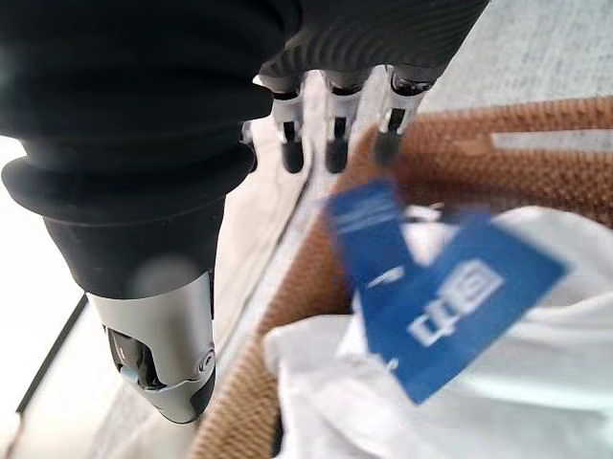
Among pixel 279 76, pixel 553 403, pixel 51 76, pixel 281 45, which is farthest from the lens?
pixel 553 403

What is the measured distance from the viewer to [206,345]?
99 millimetres

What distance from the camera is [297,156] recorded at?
0.161 metres

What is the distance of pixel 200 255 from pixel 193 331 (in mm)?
28

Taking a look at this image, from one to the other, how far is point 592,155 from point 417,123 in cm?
13.5

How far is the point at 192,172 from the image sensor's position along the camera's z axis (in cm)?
5.7

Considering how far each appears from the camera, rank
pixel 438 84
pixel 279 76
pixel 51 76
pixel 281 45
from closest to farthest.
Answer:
pixel 51 76 < pixel 281 45 < pixel 279 76 < pixel 438 84

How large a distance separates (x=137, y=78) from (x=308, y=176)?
706 millimetres

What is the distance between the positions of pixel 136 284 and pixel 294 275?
0.853ft

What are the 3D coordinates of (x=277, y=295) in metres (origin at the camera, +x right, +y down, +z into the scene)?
(-0.017, 0.055, 0.319)

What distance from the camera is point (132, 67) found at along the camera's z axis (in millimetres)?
45

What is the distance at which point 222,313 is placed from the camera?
73.3 centimetres

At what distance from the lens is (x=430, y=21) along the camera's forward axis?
8.0 cm

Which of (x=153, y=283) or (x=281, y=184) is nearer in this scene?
(x=153, y=283)

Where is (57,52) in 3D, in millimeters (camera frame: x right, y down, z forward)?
(-31, -25, 39)

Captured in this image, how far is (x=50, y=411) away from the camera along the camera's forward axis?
1.111m

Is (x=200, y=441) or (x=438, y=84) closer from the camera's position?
(x=200, y=441)

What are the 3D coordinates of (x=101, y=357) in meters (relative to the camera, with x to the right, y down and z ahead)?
(-0.661, 0.388, 1.039)

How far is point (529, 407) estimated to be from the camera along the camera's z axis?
0.169 metres

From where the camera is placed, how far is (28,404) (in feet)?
4.244

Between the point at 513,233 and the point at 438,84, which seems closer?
the point at 513,233

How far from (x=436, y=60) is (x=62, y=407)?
1.440 metres

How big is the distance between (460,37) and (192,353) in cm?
12.4
